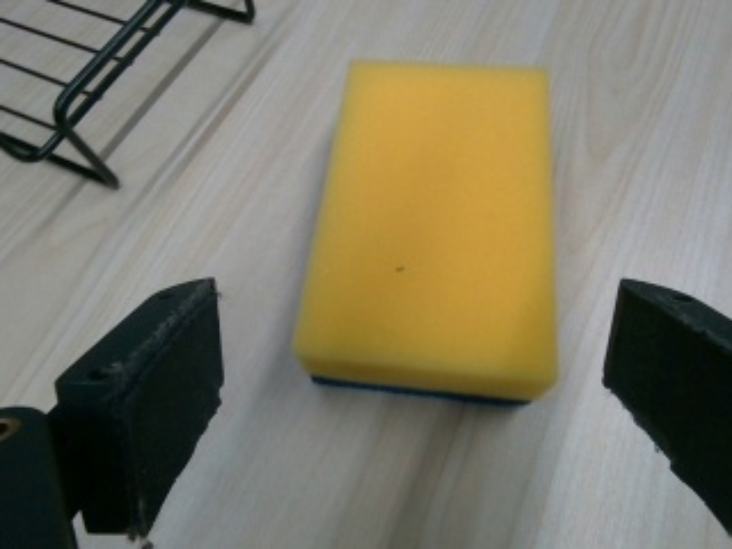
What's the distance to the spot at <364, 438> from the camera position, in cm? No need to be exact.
Close to 15 cm.
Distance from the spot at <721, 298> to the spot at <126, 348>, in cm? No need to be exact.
My estimate is 18 cm.
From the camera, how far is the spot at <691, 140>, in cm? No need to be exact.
Somewhere near 19 cm.
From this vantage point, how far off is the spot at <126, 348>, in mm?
Around 71 mm.
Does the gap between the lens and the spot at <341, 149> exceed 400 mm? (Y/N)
N
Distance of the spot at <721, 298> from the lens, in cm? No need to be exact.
Roughly 16 cm from the viewpoint.
